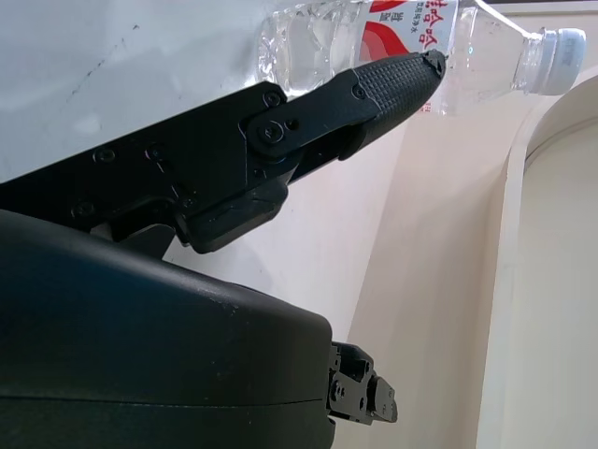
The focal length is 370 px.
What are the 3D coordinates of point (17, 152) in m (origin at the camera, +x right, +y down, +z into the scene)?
(-0.086, -0.022, 0.108)

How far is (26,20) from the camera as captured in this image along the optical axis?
0.105 meters

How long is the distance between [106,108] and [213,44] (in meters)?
0.071

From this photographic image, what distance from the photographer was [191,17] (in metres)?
0.162

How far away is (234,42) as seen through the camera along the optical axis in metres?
0.193

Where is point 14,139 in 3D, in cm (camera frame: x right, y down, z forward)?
(-8.6, -2.5, 10.7)

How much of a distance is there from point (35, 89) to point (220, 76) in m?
0.093

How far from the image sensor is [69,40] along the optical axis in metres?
0.117

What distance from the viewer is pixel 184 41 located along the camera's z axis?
0.160m

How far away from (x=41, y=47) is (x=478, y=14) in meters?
0.191

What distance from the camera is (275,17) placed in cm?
22.0

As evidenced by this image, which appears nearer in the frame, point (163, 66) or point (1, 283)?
point (1, 283)

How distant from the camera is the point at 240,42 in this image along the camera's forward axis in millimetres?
197

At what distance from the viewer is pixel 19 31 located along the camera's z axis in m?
0.104

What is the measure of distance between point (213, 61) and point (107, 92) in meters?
0.064

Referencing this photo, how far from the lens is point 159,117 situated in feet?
0.507

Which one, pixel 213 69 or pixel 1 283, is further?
pixel 213 69

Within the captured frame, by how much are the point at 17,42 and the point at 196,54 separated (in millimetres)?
76

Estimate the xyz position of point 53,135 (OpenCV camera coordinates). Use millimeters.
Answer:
(-81, -29, 117)
